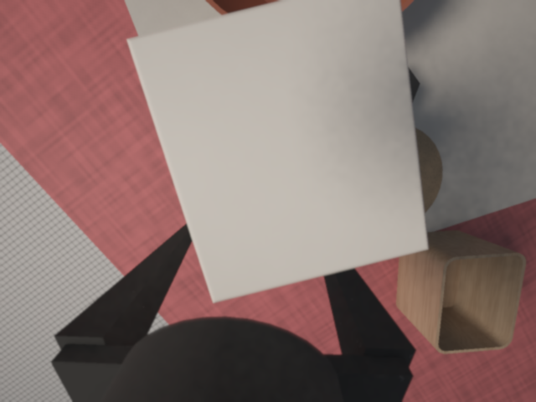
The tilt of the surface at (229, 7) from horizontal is 52 degrees.
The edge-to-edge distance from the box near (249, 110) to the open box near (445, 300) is 10.8 centimeters.
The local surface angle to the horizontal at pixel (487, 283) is 90 degrees.
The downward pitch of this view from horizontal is 79 degrees.
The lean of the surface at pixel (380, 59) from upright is 90 degrees.
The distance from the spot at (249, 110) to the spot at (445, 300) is 28.7 centimeters.
